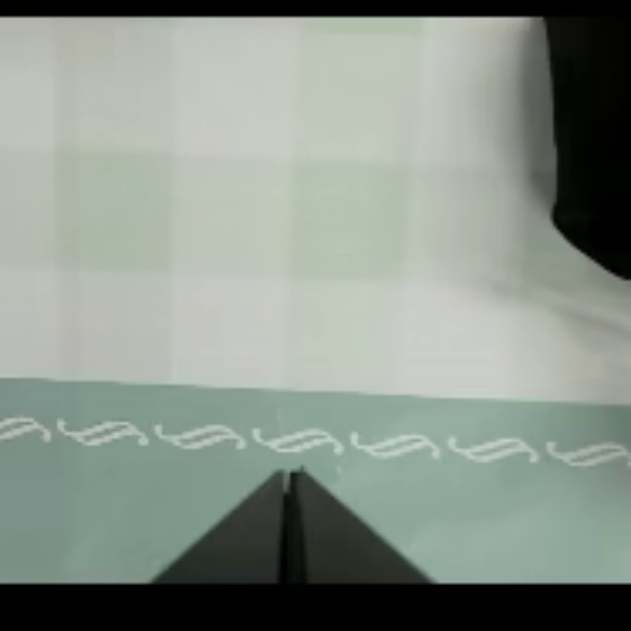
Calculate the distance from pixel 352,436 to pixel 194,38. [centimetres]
15

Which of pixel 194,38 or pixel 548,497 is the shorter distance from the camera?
pixel 194,38

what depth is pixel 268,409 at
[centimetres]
29

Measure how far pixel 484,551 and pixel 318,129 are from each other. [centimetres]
17

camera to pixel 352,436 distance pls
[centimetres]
29

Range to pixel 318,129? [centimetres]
27

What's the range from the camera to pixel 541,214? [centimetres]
28

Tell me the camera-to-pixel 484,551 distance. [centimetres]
30

